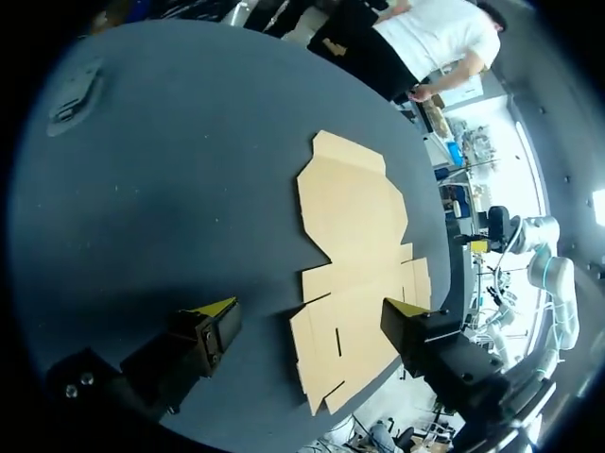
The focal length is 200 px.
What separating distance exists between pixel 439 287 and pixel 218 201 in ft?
2.138

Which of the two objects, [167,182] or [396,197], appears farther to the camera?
[396,197]

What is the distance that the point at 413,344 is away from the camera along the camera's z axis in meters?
0.068

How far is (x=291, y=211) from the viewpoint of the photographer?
8.57 inches

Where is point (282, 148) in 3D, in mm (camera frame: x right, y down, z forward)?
(-34, -101, 221)

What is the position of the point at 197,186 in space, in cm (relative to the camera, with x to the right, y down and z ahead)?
(-10.3, -4.2, 15.5)

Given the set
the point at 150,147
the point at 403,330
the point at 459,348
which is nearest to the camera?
the point at 459,348

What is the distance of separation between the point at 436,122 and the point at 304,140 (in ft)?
4.510

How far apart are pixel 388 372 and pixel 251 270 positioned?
34.6 cm

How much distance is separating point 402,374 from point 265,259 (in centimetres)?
258.5

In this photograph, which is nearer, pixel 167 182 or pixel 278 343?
pixel 167 182

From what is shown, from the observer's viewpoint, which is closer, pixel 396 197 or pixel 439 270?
pixel 396 197

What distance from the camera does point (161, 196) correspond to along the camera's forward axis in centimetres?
13.3

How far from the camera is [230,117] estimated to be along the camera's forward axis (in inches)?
7.14

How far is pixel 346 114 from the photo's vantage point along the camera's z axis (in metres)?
0.324

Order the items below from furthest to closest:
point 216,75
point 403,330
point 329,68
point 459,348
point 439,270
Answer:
point 439,270
point 329,68
point 216,75
point 403,330
point 459,348

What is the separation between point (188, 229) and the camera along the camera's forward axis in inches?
5.79

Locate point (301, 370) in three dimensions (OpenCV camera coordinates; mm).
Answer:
(-11, 148, 176)

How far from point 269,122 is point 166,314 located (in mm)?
234

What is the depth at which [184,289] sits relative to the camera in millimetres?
137

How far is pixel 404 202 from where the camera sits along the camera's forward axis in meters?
0.408

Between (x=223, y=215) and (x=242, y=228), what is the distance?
2.2 cm

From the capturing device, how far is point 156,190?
0.427ft
